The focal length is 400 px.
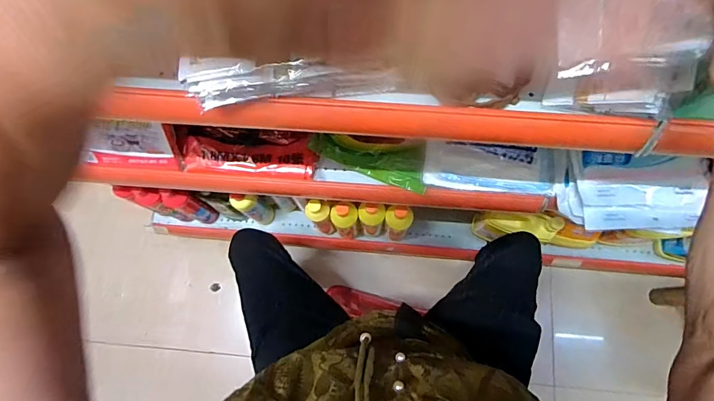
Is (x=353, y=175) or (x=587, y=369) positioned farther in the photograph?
(x=587, y=369)

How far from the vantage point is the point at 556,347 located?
1.12m

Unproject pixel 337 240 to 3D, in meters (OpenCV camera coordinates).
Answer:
(-0.051, 0.104, 1.041)

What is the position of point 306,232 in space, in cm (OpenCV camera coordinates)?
(-13.6, 8.6, 107.4)

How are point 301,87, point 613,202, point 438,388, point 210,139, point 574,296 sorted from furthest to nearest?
point 574,296 > point 210,139 > point 613,202 > point 301,87 > point 438,388

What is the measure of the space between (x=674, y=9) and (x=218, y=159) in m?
0.64

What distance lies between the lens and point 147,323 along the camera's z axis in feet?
3.66

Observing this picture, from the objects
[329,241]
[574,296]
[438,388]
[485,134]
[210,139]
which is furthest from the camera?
[574,296]

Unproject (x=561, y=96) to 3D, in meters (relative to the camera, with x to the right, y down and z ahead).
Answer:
(0.224, -0.113, 0.436)

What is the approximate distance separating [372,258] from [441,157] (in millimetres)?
637

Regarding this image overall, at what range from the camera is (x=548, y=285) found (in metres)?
1.18

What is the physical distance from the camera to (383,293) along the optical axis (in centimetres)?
125.4

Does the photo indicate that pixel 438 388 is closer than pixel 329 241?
Yes

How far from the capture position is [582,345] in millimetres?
1091

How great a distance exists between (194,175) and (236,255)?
0.17 meters

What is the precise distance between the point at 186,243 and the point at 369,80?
921 millimetres

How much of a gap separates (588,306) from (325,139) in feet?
3.11

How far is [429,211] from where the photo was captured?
103.6 cm

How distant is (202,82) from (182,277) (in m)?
0.91

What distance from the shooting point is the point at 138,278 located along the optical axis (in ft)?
3.59

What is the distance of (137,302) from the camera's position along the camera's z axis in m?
1.10

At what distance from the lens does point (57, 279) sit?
196mm

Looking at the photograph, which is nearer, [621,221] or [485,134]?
[485,134]
